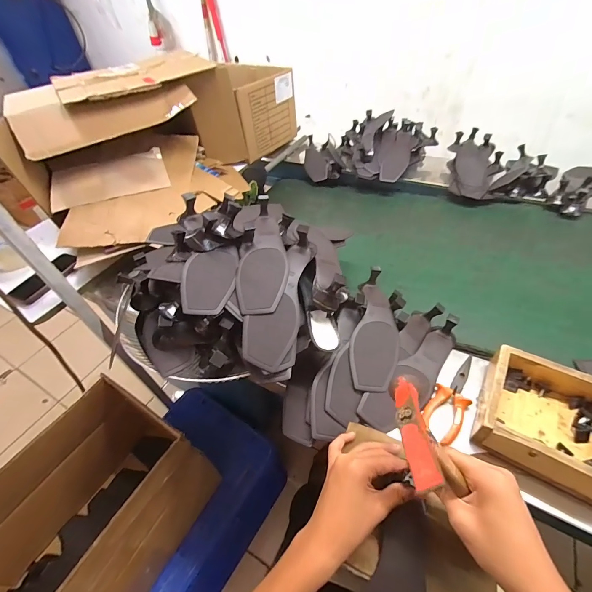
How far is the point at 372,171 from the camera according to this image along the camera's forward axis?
3.191ft

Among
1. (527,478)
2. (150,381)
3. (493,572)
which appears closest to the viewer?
(493,572)

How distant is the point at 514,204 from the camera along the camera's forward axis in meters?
0.85

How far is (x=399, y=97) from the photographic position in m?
1.73

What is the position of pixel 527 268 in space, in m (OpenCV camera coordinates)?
(0.498, -0.058, 0.658)

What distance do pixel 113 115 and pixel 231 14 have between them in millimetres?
1471

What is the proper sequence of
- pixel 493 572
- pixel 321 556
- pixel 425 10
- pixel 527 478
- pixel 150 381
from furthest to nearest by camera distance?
pixel 425 10, pixel 150 381, pixel 527 478, pixel 321 556, pixel 493 572

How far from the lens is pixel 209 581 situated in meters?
0.79

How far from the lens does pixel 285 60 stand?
188.1 cm

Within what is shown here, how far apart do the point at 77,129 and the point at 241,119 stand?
465mm

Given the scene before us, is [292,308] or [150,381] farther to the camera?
[150,381]

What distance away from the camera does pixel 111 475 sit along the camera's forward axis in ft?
2.92

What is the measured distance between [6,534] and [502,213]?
4.800ft

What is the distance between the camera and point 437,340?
0.55m

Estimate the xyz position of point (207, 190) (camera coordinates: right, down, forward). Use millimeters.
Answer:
(-247, -293, 853)

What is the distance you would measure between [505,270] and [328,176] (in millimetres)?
643

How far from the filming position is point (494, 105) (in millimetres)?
1539

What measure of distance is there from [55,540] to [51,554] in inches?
1.14

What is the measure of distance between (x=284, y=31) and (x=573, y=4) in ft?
4.58

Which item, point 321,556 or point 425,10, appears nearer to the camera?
point 321,556

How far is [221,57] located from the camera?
192.1cm

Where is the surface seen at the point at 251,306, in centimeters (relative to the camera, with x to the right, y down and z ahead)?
(-6.8, 1.6, 46.3)

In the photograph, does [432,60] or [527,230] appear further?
[432,60]
